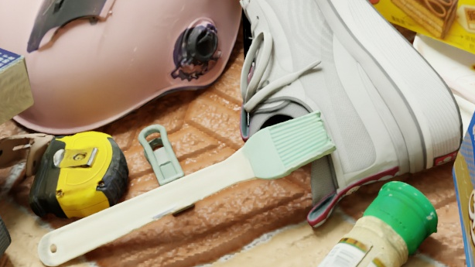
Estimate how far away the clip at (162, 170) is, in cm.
52.4
